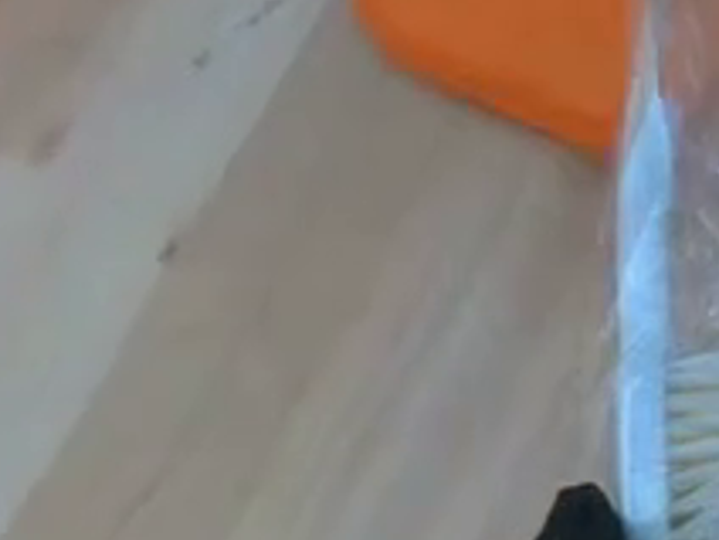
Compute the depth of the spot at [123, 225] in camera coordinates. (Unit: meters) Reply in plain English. The spot at [123, 225] appears at a camera distance of 0.256 metres.
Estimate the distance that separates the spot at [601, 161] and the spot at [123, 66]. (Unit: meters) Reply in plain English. Taking depth into account, the spot at [601, 161] and the spot at [123, 66] are 0.125 metres apart.
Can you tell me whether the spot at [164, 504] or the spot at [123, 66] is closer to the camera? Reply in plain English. Depth-wise, of the spot at [164, 504] and the spot at [123, 66], the nearer is the spot at [164, 504].
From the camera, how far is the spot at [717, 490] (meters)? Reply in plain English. The camera sees the spot at [717, 490] at a depth of 0.094 metres.
